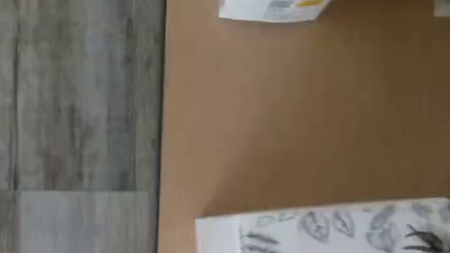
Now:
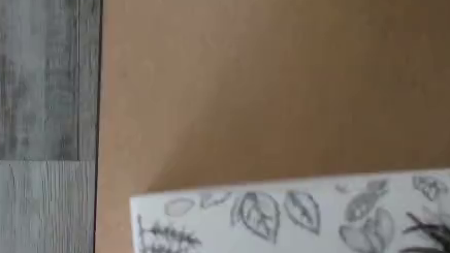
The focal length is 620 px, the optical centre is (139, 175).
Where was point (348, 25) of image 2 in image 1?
[361, 84]
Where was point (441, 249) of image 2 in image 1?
[428, 246]
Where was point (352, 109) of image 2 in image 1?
[365, 152]
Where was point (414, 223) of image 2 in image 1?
[411, 231]
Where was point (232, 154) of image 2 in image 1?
[269, 187]
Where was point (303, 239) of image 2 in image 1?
[344, 240]
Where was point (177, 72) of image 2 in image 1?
[223, 121]
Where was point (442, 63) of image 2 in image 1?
[437, 115]
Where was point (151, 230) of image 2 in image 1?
[247, 235]
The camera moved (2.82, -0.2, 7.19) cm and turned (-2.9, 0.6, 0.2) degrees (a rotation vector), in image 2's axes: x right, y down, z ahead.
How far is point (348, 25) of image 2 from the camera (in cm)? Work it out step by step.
Match in image 1: (361, 84)
Lens distortion: small
Corrected for the turn = (361, 84) rotated by (2.9, -0.6, -0.2) degrees = (355, 51)
Shift in y = 51 - 25 = 26 px
Pixels from centre = 51 - 175 = -124 px
Depth = (focal length · move down - pixels from centre · move ahead) / shift = (620 · (-0.2) - (-124) · 7.19) / 26 = (-124 - (-891.56)) / 26 = 767.56 / 26 = 29.5 cm
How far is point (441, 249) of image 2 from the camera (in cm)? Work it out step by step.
Match in image 1: (428, 246)
Lens distortion: small
Corrected for the turn = (428, 246) rotated by (2.9, -0.6, -0.2) degrees = (419, 213)
Shift in y = 213 - 249 = -36 px
Pixels from centre = 213 - 175 = 38 px
Depth = (focal length · move down - pixels from centre · move ahead) / shift = (620 · (-0.2) - 38 · 7.19) / (-36) = (-124 - 273.22) / (-36) = -397.22 / (-36) = 11.0 cm
